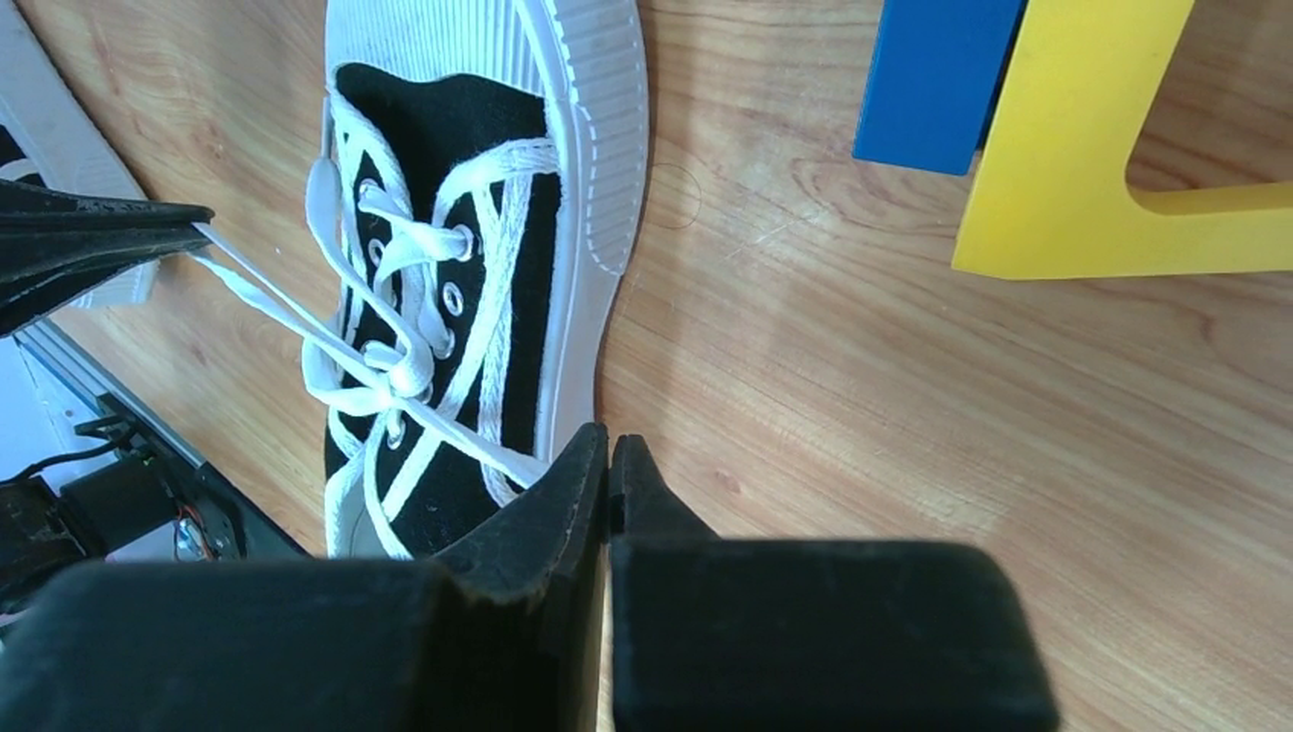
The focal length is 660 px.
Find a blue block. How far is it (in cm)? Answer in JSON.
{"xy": [938, 77], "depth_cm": 10.3}
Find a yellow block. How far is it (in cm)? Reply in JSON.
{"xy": [1098, 183], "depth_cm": 9.9}
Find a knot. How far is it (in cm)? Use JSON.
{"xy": [404, 366], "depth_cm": 19.7}
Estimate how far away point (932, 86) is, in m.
0.10
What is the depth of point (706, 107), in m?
0.16
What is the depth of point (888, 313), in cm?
15.6
